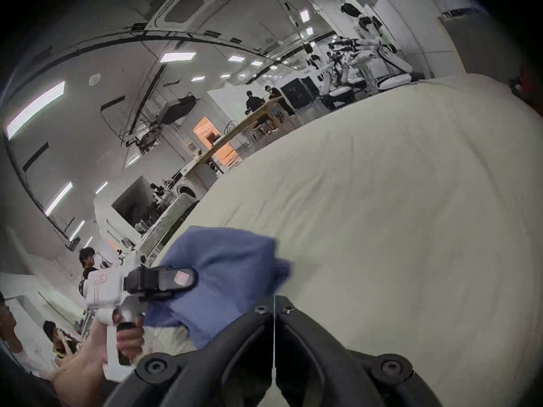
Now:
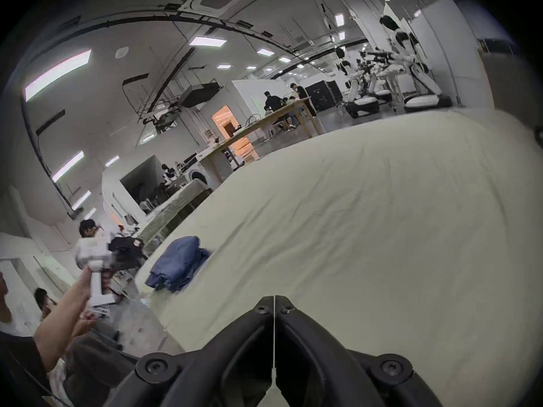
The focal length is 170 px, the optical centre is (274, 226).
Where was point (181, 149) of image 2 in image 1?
[167, 166]
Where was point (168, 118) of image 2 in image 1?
[150, 137]
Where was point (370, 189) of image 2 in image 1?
[334, 170]
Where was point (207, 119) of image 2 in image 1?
[188, 133]
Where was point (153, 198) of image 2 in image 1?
[147, 218]
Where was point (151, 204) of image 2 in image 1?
[145, 225]
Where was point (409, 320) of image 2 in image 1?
[377, 305]
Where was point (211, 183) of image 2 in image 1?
[199, 195]
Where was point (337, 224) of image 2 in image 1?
[299, 212]
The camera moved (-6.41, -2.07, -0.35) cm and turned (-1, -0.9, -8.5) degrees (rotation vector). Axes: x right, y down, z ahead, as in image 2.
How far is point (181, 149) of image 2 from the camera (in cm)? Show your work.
Same point in image 1: (167, 166)
Lens distortion: too large to triangulate
Depth by eye ≈ 642.0 cm
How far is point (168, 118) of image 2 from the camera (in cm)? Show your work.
Same point in image 1: (150, 137)
Lens distortion: too large to triangulate
Depth by eye ≈ 549.9 cm
